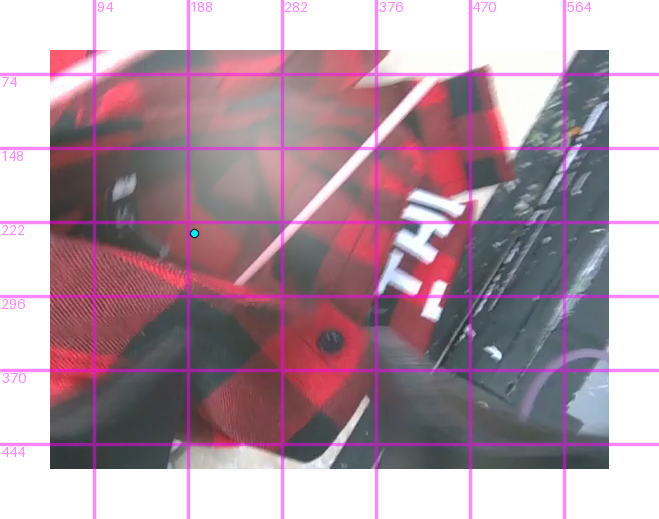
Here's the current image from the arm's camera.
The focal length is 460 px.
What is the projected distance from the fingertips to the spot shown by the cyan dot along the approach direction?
About 0.091 m
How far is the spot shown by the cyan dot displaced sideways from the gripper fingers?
Left by 0.049 m
